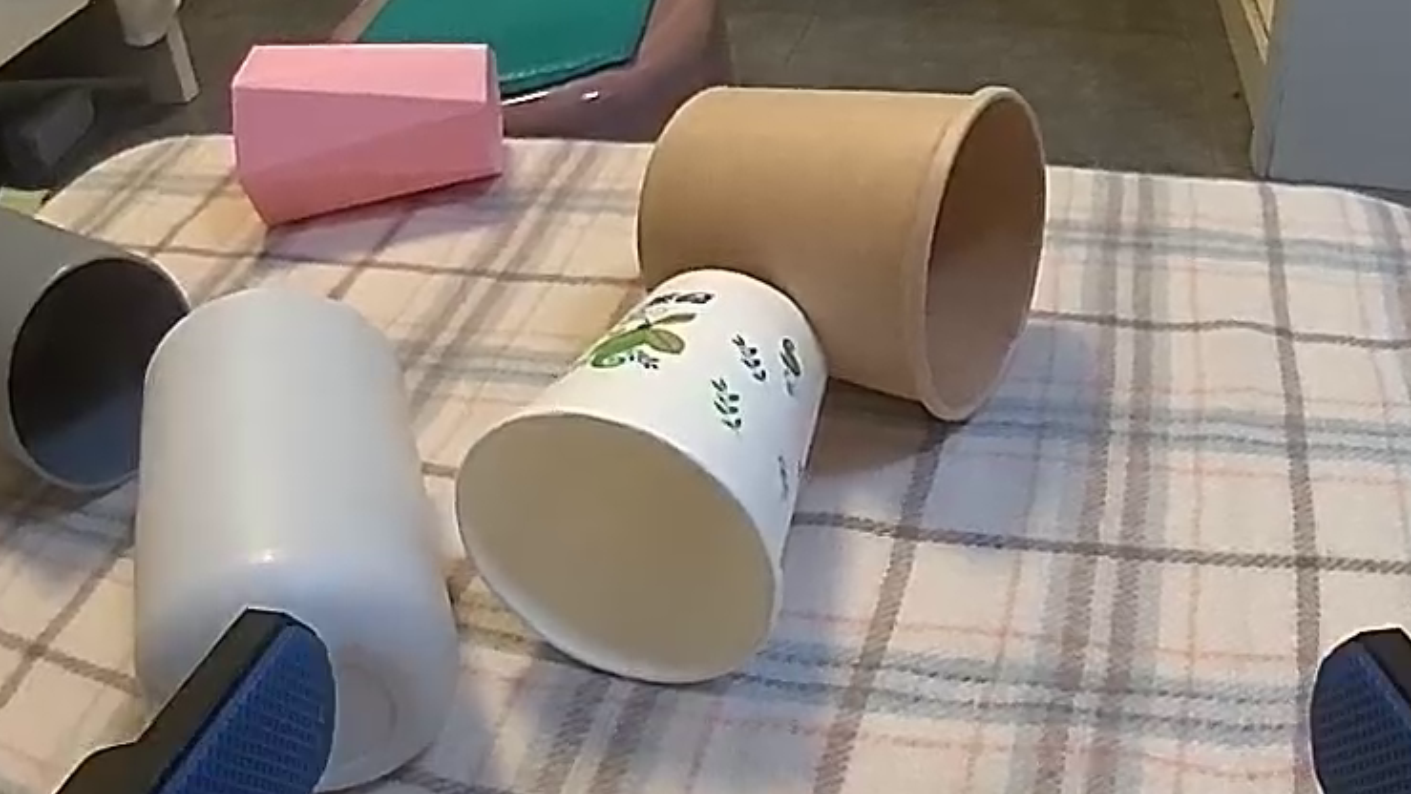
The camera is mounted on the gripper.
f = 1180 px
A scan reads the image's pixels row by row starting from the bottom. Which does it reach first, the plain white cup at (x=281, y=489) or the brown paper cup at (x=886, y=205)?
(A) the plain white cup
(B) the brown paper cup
A
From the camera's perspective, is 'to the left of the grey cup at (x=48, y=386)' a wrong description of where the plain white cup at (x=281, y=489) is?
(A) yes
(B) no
A
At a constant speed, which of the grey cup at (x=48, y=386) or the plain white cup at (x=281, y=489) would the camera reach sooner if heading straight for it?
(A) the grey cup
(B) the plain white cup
B
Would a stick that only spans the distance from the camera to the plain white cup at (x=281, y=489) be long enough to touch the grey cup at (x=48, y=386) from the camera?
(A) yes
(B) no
B
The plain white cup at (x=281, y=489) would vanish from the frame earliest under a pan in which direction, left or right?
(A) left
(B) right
B
